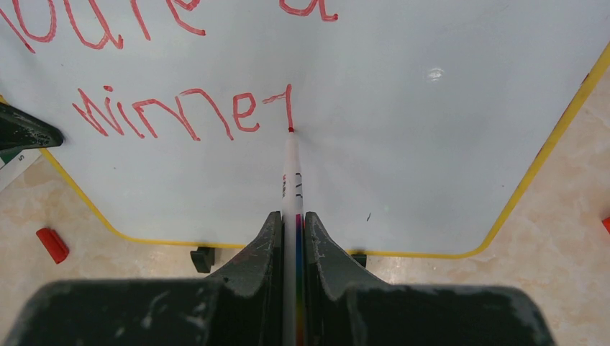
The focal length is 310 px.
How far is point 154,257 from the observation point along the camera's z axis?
33.2cm

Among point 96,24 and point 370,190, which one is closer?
point 96,24

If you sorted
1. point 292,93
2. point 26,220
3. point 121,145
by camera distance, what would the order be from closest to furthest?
point 292,93 < point 121,145 < point 26,220

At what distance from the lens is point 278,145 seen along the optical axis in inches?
8.07

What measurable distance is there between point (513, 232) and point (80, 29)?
0.375 meters

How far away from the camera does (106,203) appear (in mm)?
270

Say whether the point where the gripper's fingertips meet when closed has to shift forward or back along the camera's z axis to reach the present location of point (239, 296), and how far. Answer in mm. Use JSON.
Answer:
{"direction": "back", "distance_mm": 108}

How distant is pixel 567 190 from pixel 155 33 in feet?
1.214

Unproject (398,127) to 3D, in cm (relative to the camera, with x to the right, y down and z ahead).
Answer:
(5.5, -2.8, 18.5)

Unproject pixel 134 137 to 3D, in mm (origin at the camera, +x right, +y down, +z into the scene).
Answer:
(-117, -26, 211)

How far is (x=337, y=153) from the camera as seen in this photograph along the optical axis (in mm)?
204

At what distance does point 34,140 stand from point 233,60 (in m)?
0.156

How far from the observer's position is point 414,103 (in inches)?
6.79

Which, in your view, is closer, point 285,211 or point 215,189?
point 285,211

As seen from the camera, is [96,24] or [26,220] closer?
[96,24]

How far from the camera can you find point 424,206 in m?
0.232

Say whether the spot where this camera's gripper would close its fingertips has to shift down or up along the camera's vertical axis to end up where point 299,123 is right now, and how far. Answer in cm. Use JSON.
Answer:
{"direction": "up", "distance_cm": 5.2}

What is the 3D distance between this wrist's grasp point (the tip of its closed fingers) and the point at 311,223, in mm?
30

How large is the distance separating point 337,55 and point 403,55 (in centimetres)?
3.3

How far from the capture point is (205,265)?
30.1 cm

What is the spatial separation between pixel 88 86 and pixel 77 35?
0.032 m

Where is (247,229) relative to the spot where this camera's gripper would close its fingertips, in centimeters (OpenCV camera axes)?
(-4.8, 2.8, 12.9)

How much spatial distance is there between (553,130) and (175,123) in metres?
0.227

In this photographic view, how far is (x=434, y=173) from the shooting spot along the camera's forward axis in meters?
0.208

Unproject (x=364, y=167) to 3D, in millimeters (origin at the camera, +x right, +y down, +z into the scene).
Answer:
(40, -5, 211)

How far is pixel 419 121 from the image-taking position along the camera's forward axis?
181mm

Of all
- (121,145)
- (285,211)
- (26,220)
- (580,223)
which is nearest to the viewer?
(285,211)
